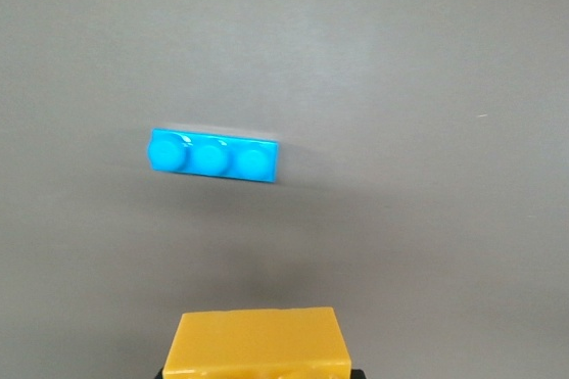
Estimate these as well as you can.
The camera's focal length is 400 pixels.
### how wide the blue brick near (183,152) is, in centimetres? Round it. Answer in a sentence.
The true width of the blue brick near (183,152) is 3 centimetres.

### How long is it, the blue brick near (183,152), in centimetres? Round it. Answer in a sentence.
At full length, the blue brick near (183,152) measures close to 9 centimetres.

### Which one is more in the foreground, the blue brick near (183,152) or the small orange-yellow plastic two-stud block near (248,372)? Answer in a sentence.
The blue brick near (183,152) and the small orange-yellow plastic two-stud block near (248,372) differ in depth, and the closer of them is the small orange-yellow plastic two-stud block.

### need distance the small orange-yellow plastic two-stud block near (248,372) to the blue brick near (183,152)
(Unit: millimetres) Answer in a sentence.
The direct distance between the small orange-yellow plastic two-stud block near (248,372) and the blue brick near (183,152) works out to 200 millimetres.

